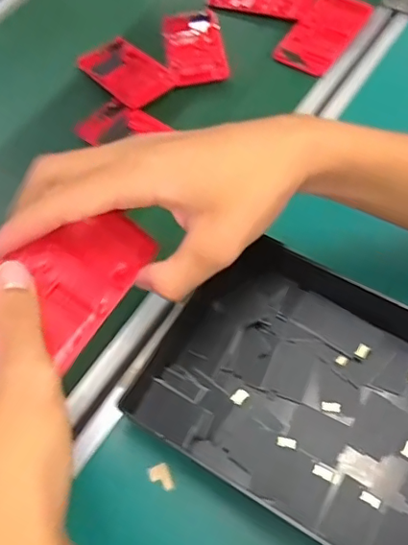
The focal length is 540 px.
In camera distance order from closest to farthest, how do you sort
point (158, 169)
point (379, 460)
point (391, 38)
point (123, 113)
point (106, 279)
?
1. point (158, 169)
2. point (106, 279)
3. point (379, 460)
4. point (123, 113)
5. point (391, 38)

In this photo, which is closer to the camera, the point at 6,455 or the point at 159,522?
the point at 6,455

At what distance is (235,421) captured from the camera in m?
0.373

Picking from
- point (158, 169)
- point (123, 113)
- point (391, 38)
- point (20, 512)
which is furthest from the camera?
point (391, 38)

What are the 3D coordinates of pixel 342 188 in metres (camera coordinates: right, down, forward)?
(0.081, -0.049, 0.313)

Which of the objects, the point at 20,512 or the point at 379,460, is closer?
the point at 20,512

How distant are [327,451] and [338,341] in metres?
0.077

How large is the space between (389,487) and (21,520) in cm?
24.0

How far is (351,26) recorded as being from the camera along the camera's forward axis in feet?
1.895

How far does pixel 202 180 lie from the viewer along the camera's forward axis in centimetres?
27.4

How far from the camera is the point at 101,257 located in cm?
31.1

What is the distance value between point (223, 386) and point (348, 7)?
456 millimetres

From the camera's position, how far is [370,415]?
0.377 metres

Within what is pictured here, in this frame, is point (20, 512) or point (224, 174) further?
point (224, 174)

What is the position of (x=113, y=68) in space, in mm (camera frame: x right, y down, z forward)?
(-99, -224, 585)

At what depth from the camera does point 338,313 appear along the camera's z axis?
1.339 ft

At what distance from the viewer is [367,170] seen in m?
0.303

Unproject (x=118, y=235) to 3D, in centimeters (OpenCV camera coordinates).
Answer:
(-5.0, -2.2, 31.5)

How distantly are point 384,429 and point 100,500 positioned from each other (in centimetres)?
19.8

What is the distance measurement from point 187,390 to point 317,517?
0.115 metres

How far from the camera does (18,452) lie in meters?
0.222

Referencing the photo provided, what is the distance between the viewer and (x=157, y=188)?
27.0cm

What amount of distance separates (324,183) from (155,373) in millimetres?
178
